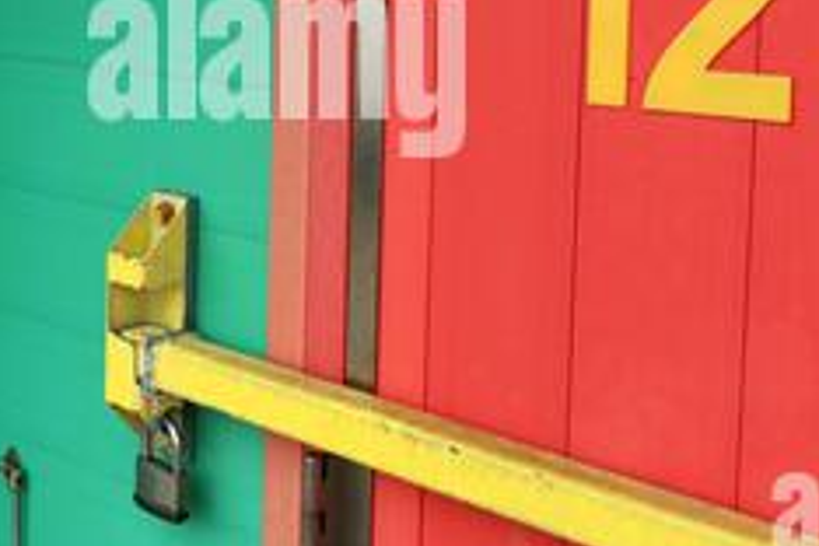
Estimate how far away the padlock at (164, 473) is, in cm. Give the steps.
Opposite edges: (169, 409), (169, 523)
Real size ≈ 12.3 cm
Apparent size = 523 − 409 = 114 px
Focal length ≈ 1650 px
Depth = focal length × real size / apparent size = 1650 × 12.3 / 114 = 178.0 cm
